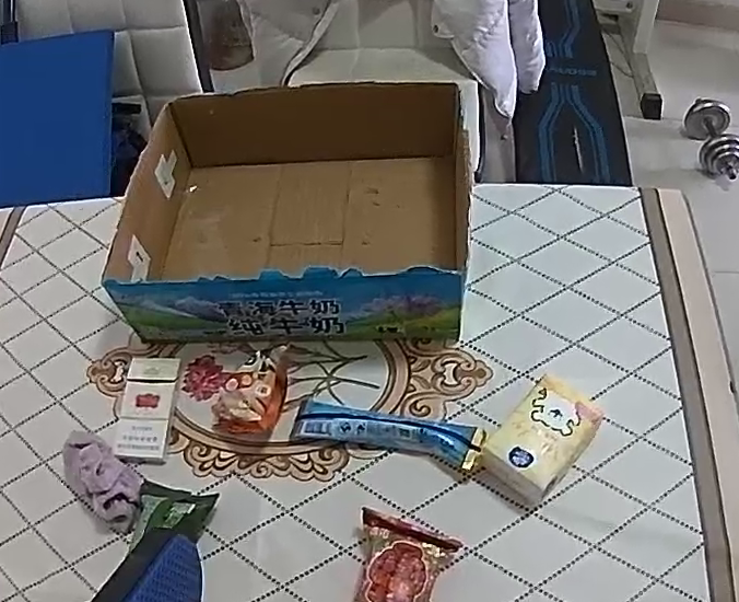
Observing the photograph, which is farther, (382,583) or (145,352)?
(145,352)

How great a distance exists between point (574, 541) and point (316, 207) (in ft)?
1.448

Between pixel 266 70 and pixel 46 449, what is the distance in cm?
106.3

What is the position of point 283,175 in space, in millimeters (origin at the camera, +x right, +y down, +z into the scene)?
(-102, -145, 777)

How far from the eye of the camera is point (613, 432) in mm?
574

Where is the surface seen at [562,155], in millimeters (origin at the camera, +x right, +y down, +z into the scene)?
(468, -363, 1595)

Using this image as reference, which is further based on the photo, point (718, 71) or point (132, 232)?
point (718, 71)

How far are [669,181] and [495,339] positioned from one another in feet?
4.232

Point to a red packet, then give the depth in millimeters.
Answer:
(394,582), 496 millimeters

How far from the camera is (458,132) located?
27.50 inches

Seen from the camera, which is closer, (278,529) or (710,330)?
(278,529)

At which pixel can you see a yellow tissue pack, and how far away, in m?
[541, 435], 0.533 m

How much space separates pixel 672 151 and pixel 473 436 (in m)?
1.501

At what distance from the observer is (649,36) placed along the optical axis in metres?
1.920

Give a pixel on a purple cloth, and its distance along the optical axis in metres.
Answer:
(101, 476), 0.559 metres

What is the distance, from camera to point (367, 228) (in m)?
0.721

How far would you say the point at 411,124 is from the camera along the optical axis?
73.5 centimetres

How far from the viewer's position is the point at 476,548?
0.529 meters

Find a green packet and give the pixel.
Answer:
[174,514]

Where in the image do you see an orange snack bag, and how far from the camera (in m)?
[248,405], 0.580 m

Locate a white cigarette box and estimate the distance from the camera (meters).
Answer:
[149,406], 0.626 meters

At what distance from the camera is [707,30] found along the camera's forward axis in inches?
83.67

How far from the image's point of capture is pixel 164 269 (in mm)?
716
